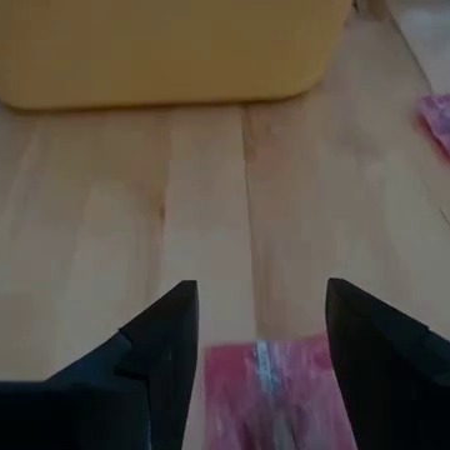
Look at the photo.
[request] If each half of the frame held a separate inventory, which half's inventory, right or left, would be missing the yellow plastic bin at (63, 54)?
[reply] right
[request] Which way should I slide the picture under the crop box to centre the yellow plastic bin at (63, 54), right or left?
[reply] right
